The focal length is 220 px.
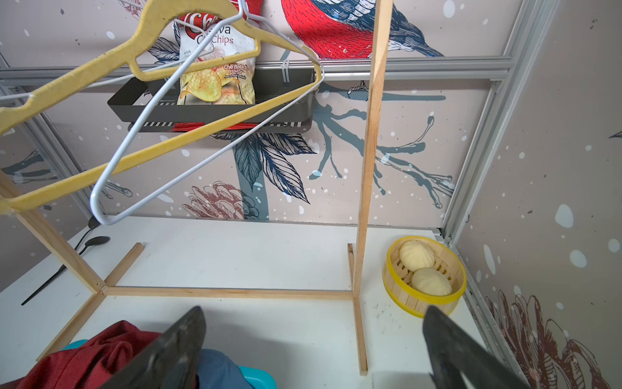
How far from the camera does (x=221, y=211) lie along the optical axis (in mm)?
758

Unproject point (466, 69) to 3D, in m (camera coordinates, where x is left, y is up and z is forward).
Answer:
(-0.319, 0.236, 0.448)

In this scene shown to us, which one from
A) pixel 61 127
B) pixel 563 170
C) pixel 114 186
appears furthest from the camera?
pixel 114 186

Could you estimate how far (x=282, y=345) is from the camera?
16.68 inches

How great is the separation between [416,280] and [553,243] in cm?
22.9

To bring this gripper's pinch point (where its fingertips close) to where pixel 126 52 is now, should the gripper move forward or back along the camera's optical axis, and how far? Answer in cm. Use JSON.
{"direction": "forward", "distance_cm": 9.5}

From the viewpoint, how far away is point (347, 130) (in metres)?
0.591

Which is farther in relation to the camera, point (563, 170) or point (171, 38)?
point (171, 38)

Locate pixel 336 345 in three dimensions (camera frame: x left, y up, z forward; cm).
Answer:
(-4.7, -27.6, 42.1)

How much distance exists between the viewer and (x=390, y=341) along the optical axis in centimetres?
42.4

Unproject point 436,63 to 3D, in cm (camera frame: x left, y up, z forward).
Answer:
(-25.7, 24.6, 44.9)

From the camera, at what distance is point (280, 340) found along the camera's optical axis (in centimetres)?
42.9

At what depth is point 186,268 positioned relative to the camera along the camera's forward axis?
570 millimetres

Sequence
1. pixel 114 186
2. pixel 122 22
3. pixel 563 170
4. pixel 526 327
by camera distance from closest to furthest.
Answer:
1. pixel 563 170
2. pixel 526 327
3. pixel 122 22
4. pixel 114 186

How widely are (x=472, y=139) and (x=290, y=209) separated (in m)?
0.543

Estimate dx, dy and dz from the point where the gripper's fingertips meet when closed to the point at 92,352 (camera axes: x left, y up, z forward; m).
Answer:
(0.221, -0.100, 0.124)

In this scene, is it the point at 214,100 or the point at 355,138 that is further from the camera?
the point at 355,138

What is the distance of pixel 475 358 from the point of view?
0.064 meters

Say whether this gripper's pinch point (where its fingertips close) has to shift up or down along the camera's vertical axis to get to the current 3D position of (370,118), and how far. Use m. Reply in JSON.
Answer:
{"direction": "up", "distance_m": 0.134}

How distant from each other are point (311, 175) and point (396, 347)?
443mm

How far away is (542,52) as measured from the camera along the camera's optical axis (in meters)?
0.392

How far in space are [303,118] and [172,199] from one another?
23.68 inches

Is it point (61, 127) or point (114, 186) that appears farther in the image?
point (114, 186)

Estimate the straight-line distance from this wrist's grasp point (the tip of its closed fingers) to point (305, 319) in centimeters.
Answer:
41.7

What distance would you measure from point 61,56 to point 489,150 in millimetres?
1067

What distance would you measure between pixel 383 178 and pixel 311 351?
1.485 ft

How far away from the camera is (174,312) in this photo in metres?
0.479
